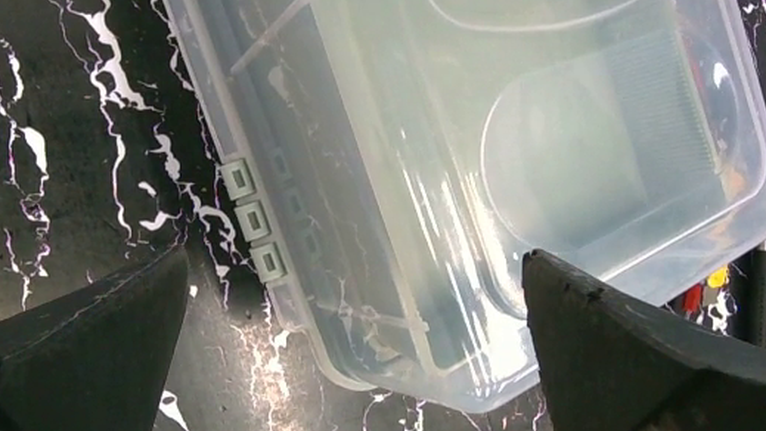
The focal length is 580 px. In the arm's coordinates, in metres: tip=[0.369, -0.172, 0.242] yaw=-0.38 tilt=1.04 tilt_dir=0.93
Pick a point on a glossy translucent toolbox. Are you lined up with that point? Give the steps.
Glossy translucent toolbox: pixel (421, 67)
Going straight down, the gripper lands at: (208, 256)
Error right in the image ≈ 0.038 m
Error up in the image ≈ 0.067 m
Image right, in the arm's axes = (cos(yaw), sin(yaw)) = (cos(-0.38), sin(-0.38)) = (0.929, -0.371)
Image up, in the arm's axes = (-sin(yaw), cos(yaw)) = (0.371, 0.929)
Move = error right × image right + error up × image up = 0.038 × (0.929, -0.371) + 0.067 × (0.371, 0.929) = (0.060, 0.048) m
Target = tip + move = (0.369, -0.172) + (0.060, 0.048) = (0.429, -0.124) m
Distance to move = √(0.060² + 0.048²) = 0.077 m
Lined up (within 0.02 m)? 0.077 ≥ 0.02, so no
